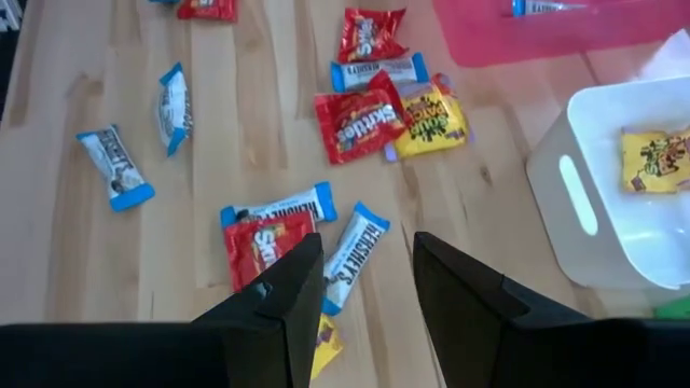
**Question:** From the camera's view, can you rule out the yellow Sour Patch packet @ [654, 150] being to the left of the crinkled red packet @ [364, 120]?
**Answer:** Yes.

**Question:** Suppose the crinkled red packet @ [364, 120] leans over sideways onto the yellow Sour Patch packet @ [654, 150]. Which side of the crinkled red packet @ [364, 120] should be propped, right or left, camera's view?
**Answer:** Right.

